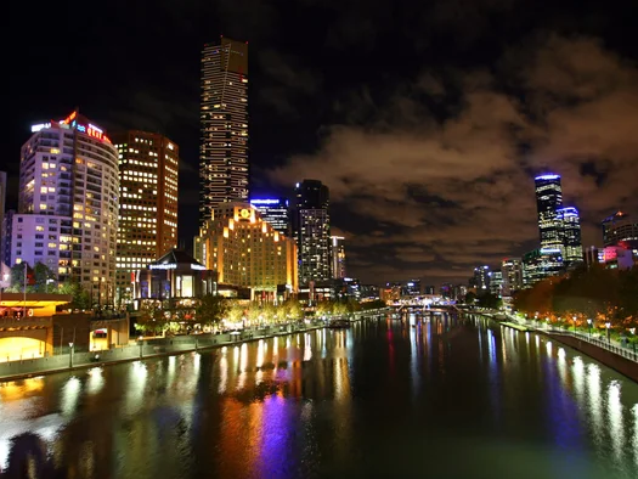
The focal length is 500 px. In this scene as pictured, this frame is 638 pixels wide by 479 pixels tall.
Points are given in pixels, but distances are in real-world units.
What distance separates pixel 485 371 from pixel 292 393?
2757cm

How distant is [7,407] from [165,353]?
35.5m

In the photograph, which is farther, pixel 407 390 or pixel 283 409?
pixel 407 390

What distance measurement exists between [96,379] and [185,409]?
17610mm

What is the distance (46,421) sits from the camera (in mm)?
36484

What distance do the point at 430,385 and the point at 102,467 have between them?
35.2 metres

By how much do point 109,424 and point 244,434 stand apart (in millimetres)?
10465

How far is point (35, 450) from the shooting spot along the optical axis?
3019 cm

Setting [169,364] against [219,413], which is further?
[169,364]

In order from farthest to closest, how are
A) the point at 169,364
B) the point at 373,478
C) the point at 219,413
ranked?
the point at 169,364 → the point at 219,413 → the point at 373,478

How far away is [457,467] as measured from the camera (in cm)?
2778

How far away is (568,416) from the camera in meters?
38.5

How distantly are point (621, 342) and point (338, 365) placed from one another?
37.1 m

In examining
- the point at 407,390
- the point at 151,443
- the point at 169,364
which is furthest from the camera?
the point at 169,364

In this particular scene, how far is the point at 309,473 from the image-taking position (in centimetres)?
2675

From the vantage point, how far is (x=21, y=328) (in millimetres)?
60294

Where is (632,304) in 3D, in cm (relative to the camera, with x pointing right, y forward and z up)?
(3875, 6158, -804)

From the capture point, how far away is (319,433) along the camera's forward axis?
113ft

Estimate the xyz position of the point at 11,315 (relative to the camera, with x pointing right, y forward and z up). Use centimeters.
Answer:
(-4515, 7258, -1115)

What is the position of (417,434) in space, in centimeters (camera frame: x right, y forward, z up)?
(685, 3456, -1357)

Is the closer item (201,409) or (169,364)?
(201,409)

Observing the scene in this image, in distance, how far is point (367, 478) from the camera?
2619 cm

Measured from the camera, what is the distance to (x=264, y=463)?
28.2 meters
